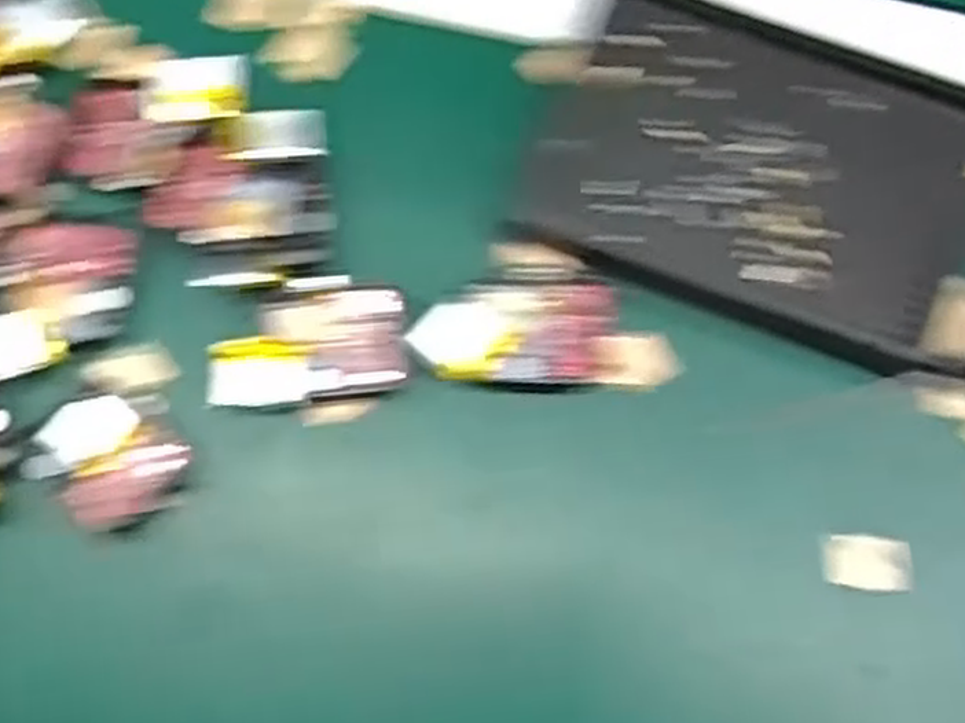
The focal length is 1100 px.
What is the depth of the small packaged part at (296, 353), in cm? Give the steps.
Edge pixels: (208, 354), (405, 334)
Actual size: about 6.2 cm
Size in pixels = sqrt((405 - 208)^2 + (354 - 334)^2) = 198 px
Distance from the camera = focal length * actual size / size in pixels = 1100 * 6.2 / 198 = 34.4 cm
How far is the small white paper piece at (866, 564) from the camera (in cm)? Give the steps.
Edge pixels: (821, 558), (912, 569)
Actual size: about 2.8 cm
Size in pixels = sqrt((912 - 821)^2 + (569 - 558)^2) = 92 px
Distance from the camera = focal length * actual size / size in pixels = 1100 * 2.8 / 92 = 33.5 cm
